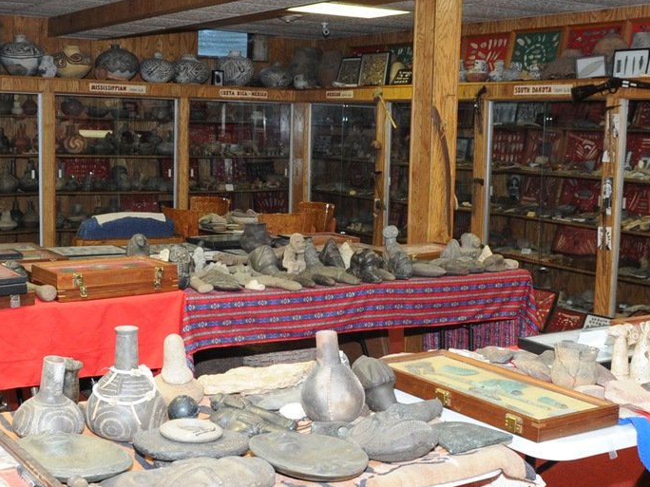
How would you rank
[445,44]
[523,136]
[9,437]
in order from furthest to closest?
[523,136] → [445,44] → [9,437]

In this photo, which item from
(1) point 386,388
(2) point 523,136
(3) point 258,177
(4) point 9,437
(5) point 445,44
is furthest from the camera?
(3) point 258,177

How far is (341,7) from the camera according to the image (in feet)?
23.8

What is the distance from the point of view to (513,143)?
7.95 m

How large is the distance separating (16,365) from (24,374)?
50 mm

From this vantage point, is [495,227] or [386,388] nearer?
[386,388]

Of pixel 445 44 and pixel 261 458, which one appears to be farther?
pixel 445 44

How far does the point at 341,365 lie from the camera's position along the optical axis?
2.51 metres

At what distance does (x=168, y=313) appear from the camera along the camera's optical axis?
434 cm

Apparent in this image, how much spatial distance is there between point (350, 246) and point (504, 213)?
114 inches

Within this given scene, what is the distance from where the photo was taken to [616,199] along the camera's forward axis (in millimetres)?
6775

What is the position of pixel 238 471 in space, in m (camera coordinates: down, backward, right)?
(0.49, -2.03, -0.19)

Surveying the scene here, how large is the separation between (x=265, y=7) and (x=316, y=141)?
3041 mm

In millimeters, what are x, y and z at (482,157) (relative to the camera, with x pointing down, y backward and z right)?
(-727, -7944, 1324)

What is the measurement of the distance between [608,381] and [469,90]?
5.41 metres

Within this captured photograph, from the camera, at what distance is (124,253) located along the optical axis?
4763mm

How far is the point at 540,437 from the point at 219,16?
576cm

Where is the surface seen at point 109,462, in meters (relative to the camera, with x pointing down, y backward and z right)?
(0.48, -2.05, -0.47)

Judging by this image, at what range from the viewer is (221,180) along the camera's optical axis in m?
9.28

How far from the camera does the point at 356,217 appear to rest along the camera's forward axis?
937 centimetres

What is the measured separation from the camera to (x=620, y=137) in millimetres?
6658

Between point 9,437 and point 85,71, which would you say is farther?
point 85,71

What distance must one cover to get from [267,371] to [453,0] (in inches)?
128
